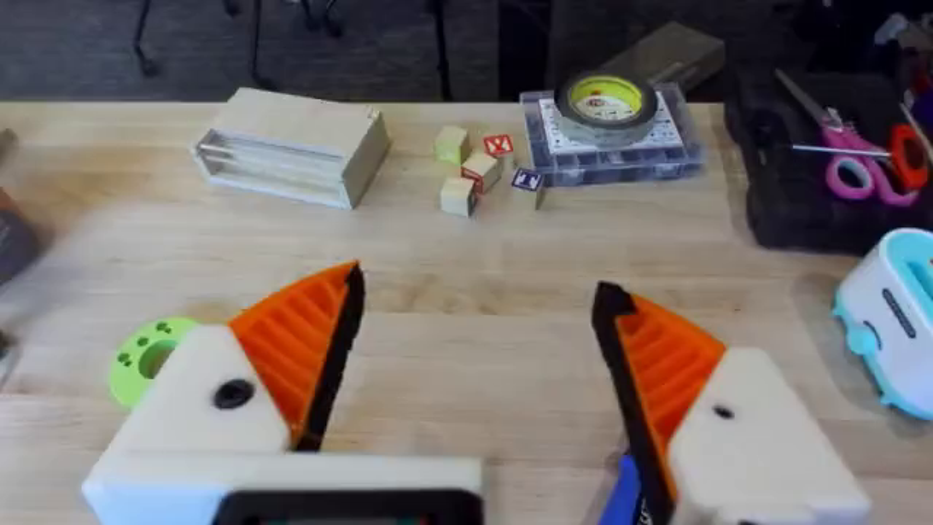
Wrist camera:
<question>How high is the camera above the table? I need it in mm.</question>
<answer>Around 440 millimeters.</answer>
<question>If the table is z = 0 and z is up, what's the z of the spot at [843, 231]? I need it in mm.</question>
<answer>Around 40 millimeters.</answer>
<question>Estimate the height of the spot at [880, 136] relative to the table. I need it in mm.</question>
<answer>Around 62 millimeters.</answer>
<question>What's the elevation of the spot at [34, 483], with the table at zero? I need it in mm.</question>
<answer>Around 0 millimeters.</answer>
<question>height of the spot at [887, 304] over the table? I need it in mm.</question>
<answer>Around 70 millimeters.</answer>
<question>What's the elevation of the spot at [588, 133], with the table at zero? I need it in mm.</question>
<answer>Around 51 millimeters.</answer>
